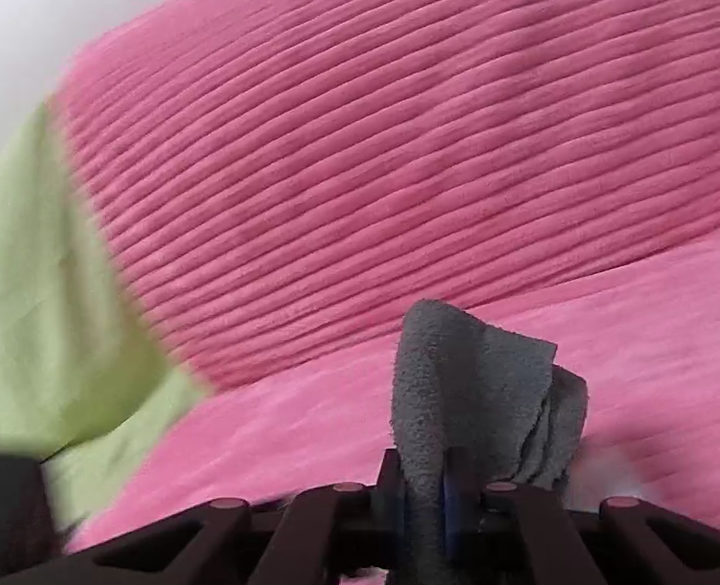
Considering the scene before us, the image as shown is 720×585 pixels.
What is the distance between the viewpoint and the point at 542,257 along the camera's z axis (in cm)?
47.3

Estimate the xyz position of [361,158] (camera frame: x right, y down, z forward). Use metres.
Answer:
(0.000, -0.117, 0.482)

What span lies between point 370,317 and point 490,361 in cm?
38.2

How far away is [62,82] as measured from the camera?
560 mm

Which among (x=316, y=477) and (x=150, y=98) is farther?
(x=150, y=98)

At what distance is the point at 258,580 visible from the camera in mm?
64

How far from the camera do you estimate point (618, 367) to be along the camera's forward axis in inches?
13.12

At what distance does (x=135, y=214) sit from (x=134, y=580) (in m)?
0.550

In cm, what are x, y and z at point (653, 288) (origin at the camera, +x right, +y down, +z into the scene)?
(23.2, -0.5, 40.2)

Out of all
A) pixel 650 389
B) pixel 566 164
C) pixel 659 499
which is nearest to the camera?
pixel 659 499

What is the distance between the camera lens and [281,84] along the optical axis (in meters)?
0.477

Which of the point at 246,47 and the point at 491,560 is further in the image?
the point at 246,47

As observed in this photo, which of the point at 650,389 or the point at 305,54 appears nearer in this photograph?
the point at 650,389

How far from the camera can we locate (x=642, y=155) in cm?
42.9

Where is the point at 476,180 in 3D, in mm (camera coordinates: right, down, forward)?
(98, -97, 467)

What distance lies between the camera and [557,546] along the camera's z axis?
69 millimetres

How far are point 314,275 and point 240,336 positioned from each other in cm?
11.5

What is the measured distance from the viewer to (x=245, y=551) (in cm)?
8.2

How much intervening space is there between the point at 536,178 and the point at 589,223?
0.061m

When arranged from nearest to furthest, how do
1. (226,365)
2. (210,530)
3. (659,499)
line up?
(210,530) < (659,499) < (226,365)

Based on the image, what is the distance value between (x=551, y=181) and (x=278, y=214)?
0.248m

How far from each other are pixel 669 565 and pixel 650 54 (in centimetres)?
47.1

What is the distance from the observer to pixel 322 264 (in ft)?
1.719
